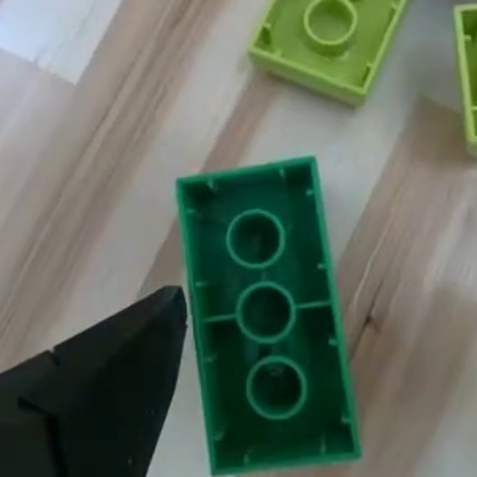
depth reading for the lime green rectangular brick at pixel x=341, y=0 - 0.125 m
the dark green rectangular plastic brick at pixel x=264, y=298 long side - 0.063 m
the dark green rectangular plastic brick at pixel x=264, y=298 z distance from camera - 0.113 m
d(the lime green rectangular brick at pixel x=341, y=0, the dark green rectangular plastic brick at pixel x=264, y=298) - 0.075 m
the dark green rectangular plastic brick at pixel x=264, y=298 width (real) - 0.031 m
